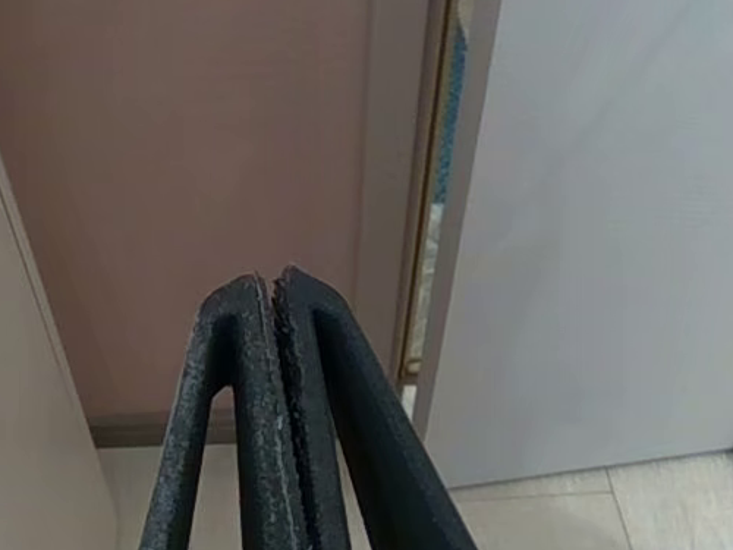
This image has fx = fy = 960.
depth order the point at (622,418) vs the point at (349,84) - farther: The point at (622,418)
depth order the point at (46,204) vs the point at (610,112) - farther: The point at (46,204)
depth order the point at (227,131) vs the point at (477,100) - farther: The point at (227,131)
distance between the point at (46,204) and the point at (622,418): 51.8 cm
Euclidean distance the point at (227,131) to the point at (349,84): 9.1 cm
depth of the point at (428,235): 68.7 cm
